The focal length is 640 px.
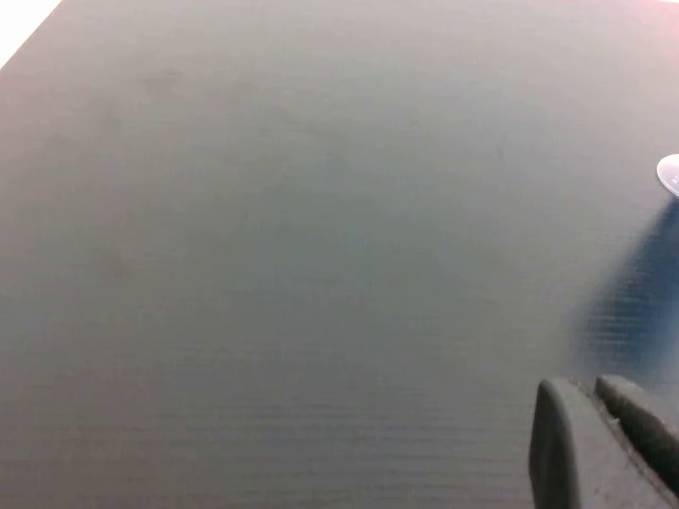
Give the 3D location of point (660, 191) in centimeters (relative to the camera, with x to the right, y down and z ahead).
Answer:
(15.1, -3.4, 31.0)

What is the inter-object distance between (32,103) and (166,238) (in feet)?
0.402

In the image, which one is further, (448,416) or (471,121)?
(471,121)

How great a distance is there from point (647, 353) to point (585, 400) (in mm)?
134

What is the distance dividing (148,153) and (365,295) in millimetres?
123

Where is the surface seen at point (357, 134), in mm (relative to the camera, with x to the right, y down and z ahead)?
(7, -64, 319)

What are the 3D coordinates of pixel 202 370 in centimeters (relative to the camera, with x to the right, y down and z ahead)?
(-4.1, 3.2, 19.0)

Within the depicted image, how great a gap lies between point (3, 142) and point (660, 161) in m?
0.310

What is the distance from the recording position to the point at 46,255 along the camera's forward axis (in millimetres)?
222

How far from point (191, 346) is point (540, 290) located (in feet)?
0.418

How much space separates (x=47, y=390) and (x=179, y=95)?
19.2 centimetres

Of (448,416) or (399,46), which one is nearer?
(448,416)

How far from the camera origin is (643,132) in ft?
1.187

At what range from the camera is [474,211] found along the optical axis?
27.7 cm

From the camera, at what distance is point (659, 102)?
399 millimetres

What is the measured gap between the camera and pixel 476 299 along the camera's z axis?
0.757ft

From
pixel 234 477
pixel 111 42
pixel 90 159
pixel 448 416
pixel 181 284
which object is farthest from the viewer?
pixel 111 42

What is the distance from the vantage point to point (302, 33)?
0.419 meters

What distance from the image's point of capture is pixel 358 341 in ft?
0.680

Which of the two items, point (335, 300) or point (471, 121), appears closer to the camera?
point (335, 300)

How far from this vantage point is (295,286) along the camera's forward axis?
0.735ft

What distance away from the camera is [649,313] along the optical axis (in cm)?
23.6

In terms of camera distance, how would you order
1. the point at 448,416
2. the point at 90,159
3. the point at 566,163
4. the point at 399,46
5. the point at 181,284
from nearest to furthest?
the point at 448,416
the point at 181,284
the point at 90,159
the point at 566,163
the point at 399,46
